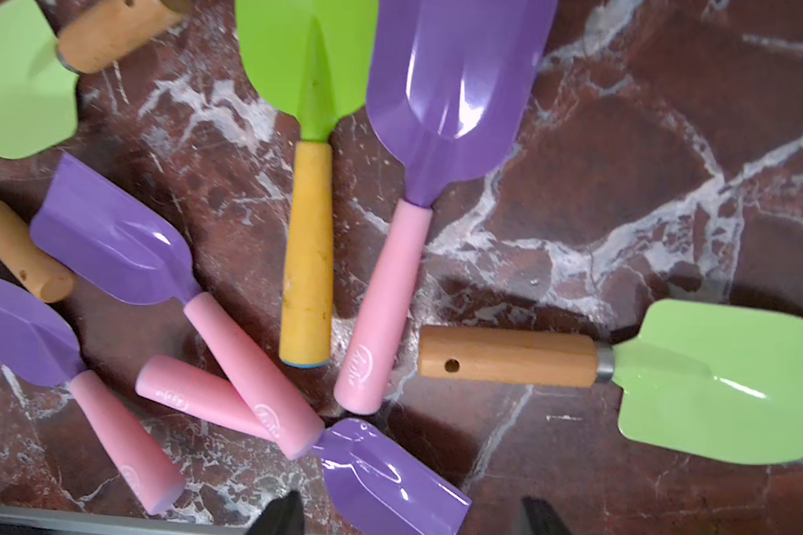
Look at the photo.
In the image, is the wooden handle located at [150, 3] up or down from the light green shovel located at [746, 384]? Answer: up
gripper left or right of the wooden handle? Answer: right
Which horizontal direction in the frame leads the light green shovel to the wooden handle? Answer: left
